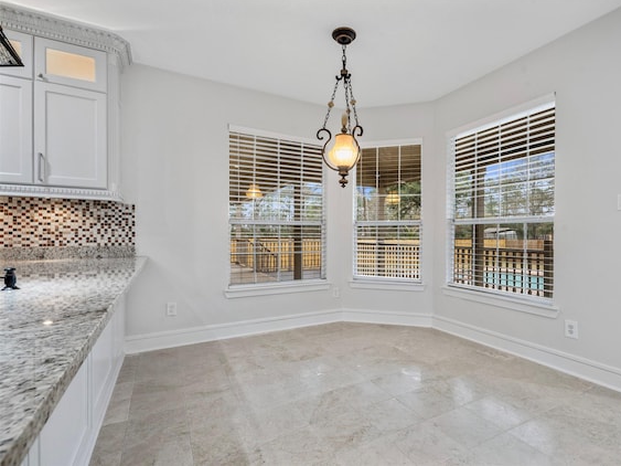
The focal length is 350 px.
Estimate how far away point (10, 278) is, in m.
1.57
